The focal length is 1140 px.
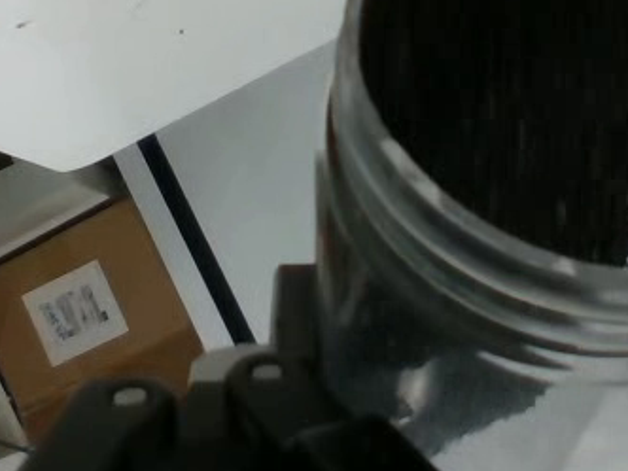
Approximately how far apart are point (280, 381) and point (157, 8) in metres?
0.512

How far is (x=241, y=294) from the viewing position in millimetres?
1029

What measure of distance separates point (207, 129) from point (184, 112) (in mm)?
168

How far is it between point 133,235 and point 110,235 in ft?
0.090

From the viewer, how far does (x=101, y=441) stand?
0.128 metres

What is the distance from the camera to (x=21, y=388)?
137.9 centimetres

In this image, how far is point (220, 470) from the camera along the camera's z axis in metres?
0.138

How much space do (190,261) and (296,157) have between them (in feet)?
0.456

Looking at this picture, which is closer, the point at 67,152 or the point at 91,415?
the point at 91,415

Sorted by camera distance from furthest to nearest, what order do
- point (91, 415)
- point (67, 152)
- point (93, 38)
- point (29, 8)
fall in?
point (67, 152) > point (93, 38) > point (29, 8) > point (91, 415)

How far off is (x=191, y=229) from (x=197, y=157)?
0.220 ft

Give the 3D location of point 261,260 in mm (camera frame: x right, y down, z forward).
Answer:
(-46, 22, 1022)

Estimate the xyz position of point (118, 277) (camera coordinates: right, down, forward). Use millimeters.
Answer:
(-233, 50, 1366)

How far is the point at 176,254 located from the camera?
1.046 meters

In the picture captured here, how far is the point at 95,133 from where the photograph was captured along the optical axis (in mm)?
796

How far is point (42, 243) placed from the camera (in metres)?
1.375

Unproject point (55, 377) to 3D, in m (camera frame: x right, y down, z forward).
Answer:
(-0.307, 0.169, 1.373)

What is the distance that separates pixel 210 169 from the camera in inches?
40.31

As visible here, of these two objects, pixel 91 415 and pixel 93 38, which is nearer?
pixel 91 415

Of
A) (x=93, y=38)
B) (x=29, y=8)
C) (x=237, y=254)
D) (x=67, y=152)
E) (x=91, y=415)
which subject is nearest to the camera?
(x=91, y=415)

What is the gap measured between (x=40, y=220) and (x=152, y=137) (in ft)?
1.025

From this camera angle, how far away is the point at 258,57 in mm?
805

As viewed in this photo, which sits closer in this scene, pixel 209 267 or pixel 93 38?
pixel 93 38
